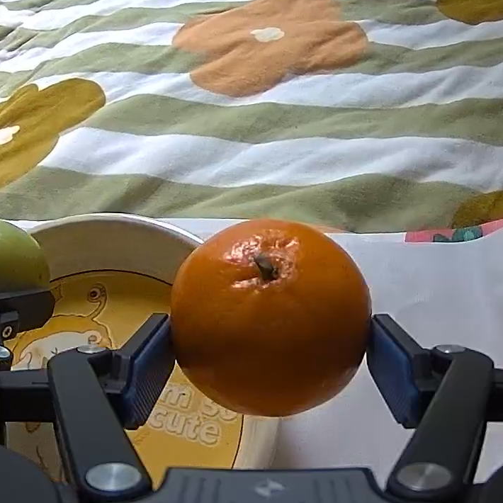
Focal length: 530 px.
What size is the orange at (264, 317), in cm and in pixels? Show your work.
Physical span ≈ 4.9 cm
Edge pixels: (171, 313), (368, 322)
Span in pixels = √((368 - 171)² + (322 - 313)²) = 197 px
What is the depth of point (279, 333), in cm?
11.8
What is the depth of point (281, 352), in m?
0.118
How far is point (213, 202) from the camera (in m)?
0.567
